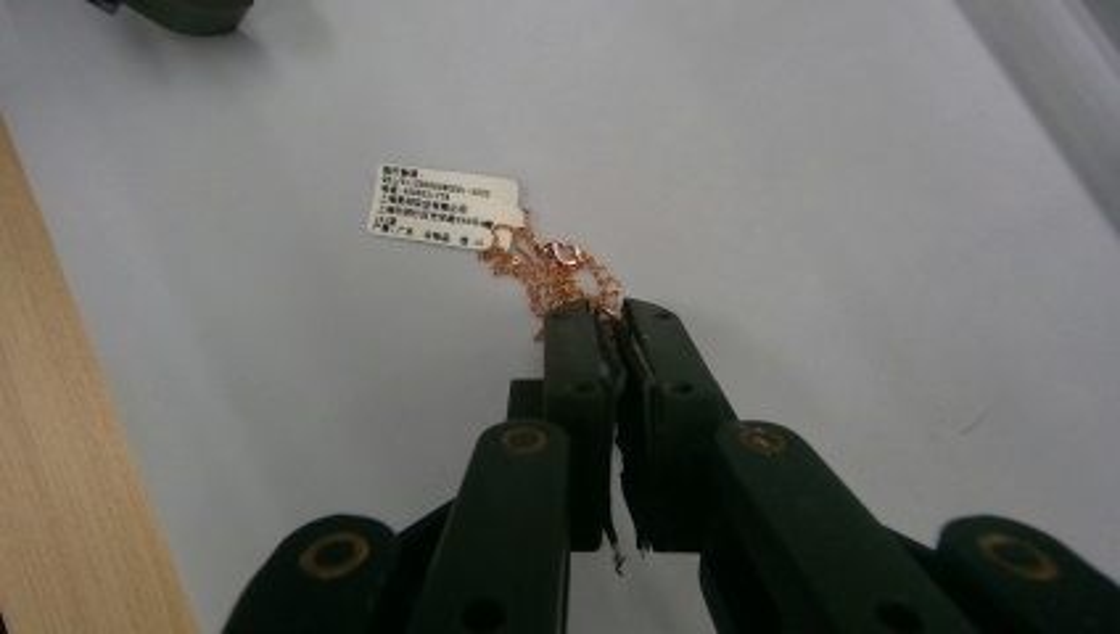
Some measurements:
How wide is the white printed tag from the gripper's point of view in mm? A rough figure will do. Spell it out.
Fifteen millimetres

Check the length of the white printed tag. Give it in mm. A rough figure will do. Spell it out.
Thirty millimetres

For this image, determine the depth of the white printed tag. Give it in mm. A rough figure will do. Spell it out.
One hundred seventeen millimetres

